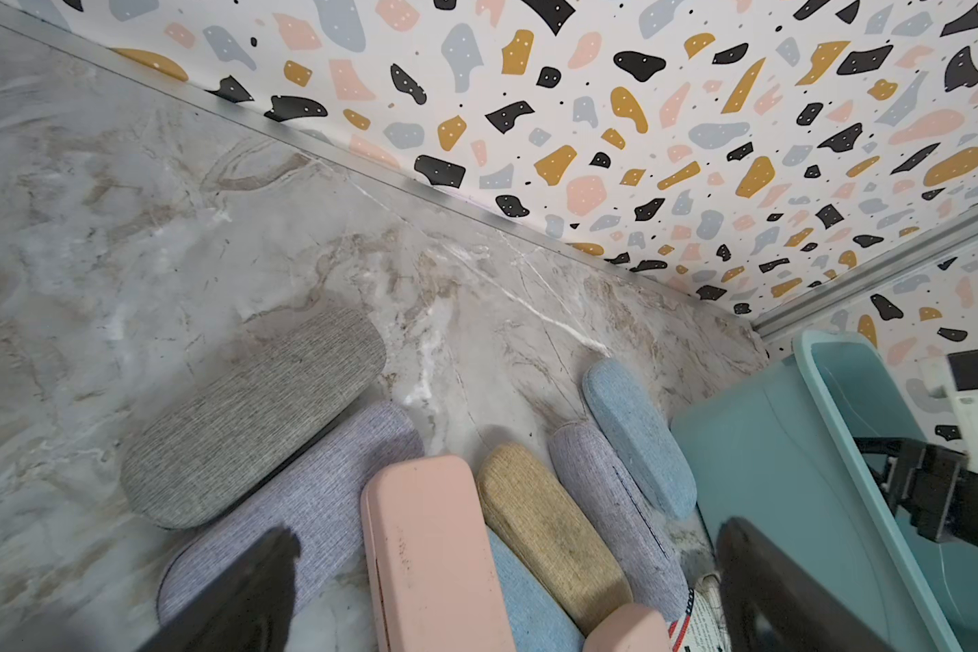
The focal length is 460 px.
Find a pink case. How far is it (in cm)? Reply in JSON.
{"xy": [436, 595], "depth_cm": 25.0}
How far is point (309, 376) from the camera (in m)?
0.289
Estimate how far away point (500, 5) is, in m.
0.365
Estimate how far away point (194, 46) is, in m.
0.366
